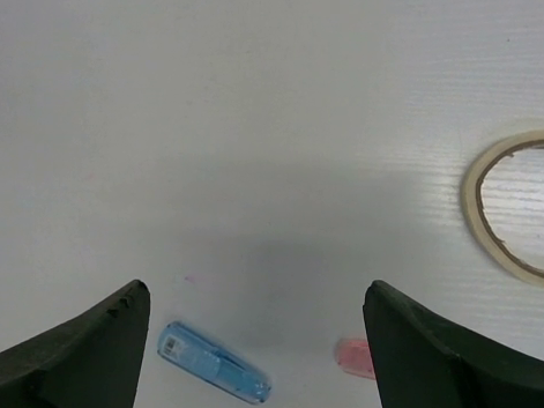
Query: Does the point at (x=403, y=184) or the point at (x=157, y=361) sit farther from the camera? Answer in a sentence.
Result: Comparing how far the point at (x=403, y=184) and the point at (x=157, y=361) are from the camera, the farther is the point at (x=157, y=361).
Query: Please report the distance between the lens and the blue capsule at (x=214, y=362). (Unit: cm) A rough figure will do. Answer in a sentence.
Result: Relative to the camera, the blue capsule at (x=214, y=362) sits at a depth of 30 centimetres.
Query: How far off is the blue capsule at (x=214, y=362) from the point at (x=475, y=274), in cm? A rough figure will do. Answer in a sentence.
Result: The actual distance between the point at (x=475, y=274) and the blue capsule at (x=214, y=362) is close to 17 centimetres.
